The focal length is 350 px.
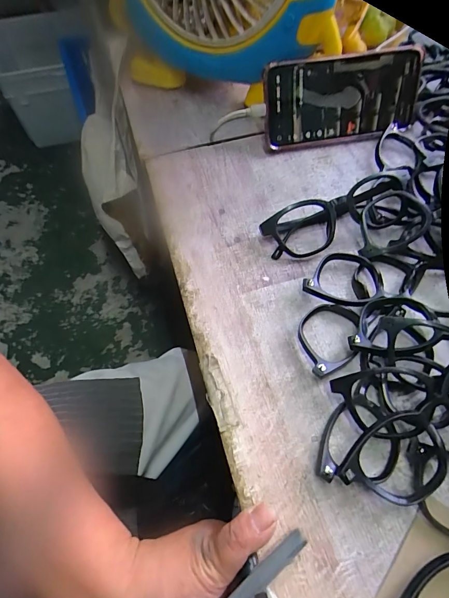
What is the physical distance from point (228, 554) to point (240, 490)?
35mm

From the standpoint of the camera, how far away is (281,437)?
0.246 metres

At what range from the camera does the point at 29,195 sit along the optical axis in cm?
134.5

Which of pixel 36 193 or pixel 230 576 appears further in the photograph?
pixel 36 193

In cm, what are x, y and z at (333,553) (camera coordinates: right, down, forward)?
(6.6, 15.5, 21.4)

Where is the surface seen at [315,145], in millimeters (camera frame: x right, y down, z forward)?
(100, -169, 386)

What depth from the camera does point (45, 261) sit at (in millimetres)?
1205

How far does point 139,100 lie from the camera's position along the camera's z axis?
1.581 ft

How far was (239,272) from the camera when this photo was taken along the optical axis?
0.309 metres

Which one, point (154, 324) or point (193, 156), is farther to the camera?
point (154, 324)

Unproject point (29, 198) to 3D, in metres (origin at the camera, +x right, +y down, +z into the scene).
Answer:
(-0.742, -0.382, 1.340)

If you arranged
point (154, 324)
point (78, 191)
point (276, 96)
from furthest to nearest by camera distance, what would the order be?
1. point (78, 191)
2. point (154, 324)
3. point (276, 96)

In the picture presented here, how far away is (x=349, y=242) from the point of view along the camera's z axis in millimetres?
327

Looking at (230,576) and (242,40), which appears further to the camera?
(242,40)

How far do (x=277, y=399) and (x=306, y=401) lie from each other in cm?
2.1

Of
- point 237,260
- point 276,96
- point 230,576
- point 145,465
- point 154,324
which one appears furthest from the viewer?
point 154,324

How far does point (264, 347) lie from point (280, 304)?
0.041 m

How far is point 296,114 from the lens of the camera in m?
0.367

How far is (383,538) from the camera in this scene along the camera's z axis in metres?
0.217

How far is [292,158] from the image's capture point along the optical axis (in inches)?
14.97

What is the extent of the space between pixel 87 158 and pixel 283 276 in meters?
0.770

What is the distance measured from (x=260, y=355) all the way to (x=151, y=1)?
0.399 m

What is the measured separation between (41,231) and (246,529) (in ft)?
4.320
